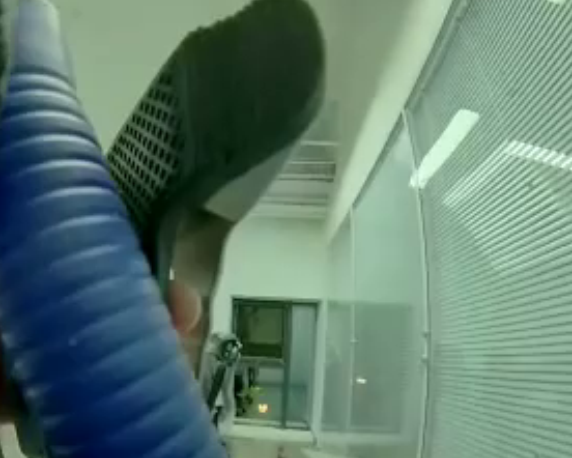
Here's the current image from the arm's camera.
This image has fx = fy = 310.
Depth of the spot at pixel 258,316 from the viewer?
Approximately 4.55 metres.
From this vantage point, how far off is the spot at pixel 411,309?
That's 1.72 metres.
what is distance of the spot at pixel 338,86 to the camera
Looks like 3.58 metres.
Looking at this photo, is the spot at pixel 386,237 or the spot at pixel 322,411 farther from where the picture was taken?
It would be the spot at pixel 322,411.
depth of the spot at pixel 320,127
4.13 metres, roughly.
